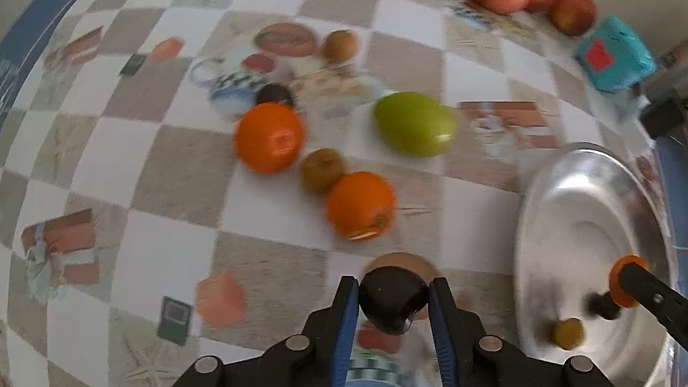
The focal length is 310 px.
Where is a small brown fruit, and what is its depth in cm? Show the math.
Location: (322, 167)
Endpoints: (304, 188), (337, 152)
Apparent size = sqrt((337 - 304)^2 + (188 - 152)^2) = 49 px
Physical size ≈ 2.6 cm
Depth = focal length * physical size / apparent size = 310 * 2.6 / 49 = 16.4 cm
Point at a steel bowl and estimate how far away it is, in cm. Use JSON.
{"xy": [588, 214], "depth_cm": 23.6}
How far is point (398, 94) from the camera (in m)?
0.18
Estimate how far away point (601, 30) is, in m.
0.28
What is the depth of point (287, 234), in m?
0.17
